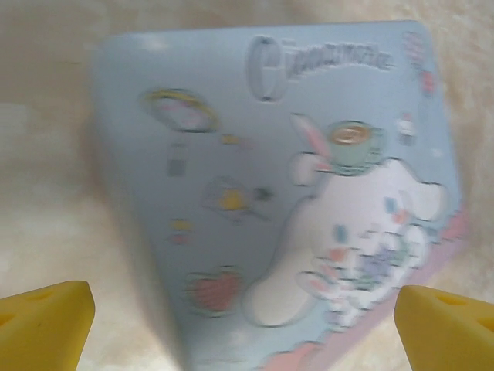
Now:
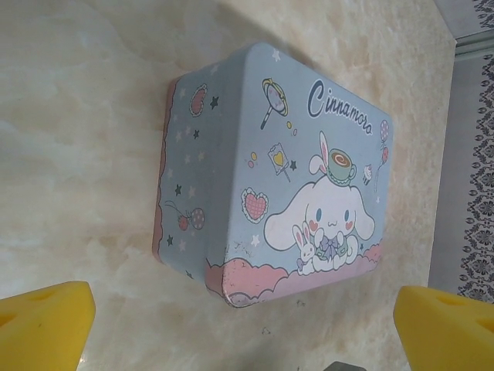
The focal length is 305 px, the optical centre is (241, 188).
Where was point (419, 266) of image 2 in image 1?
out of view
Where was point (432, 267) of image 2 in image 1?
out of view
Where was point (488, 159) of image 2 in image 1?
out of view
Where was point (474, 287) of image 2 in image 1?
out of view
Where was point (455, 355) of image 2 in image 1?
on the gripper
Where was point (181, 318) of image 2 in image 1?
out of view
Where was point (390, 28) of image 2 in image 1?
[456, 13]
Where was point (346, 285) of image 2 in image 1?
hidden
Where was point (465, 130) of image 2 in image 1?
out of view
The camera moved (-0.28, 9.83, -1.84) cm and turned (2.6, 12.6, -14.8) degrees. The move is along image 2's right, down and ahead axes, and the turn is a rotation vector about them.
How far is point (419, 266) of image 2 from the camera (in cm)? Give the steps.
Match in image 1: out of view, so can't triangulate
Depth: about 56.1 cm
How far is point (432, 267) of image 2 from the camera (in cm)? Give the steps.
Match in image 1: out of view, so can't triangulate
Depth: about 66.3 cm
